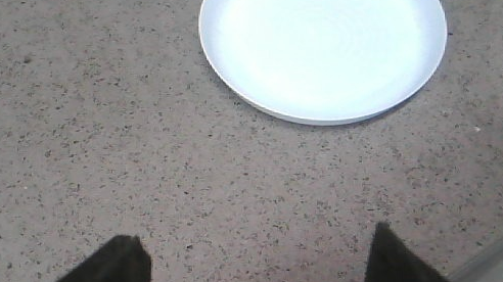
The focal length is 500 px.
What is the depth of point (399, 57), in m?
0.375
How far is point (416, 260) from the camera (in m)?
0.102
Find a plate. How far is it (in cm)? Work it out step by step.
Pixel: (323, 30)
Edge pixels: (199, 31), (446, 31)
Apparent size = 446 - 199 = 247 px
Physical size ≈ 18.1 cm
Distance = focal length * physical size / apparent size = 500 * 18.1 / 247 = 36.6 cm
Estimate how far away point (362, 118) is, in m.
0.339
